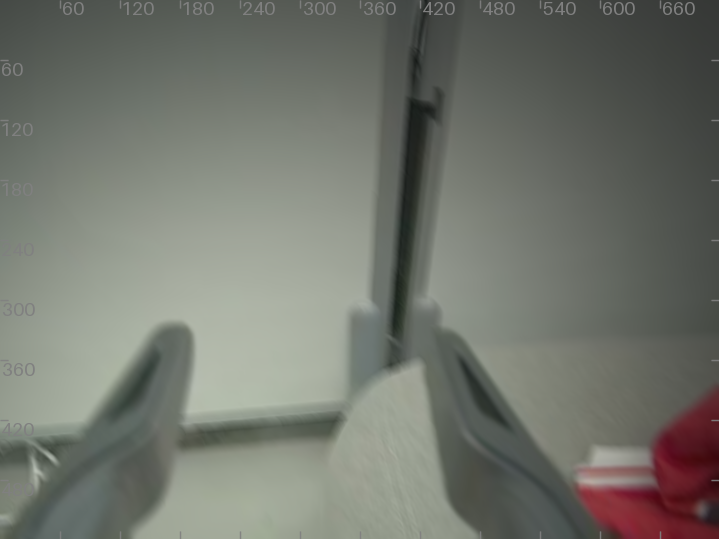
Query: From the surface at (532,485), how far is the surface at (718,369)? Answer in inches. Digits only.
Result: 17.5
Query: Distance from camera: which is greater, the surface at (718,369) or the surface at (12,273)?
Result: surface at (12,273)
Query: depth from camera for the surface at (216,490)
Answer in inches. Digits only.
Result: 30.0
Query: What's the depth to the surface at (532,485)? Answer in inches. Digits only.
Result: 2.9
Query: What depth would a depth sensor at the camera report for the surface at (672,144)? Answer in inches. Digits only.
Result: 28.6
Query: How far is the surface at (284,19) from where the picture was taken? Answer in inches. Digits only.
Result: 23.2
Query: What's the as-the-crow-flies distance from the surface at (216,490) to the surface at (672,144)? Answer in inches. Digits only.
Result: 28.2
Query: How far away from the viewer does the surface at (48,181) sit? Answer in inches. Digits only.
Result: 23.7
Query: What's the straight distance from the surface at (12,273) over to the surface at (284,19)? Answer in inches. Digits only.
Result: 16.0
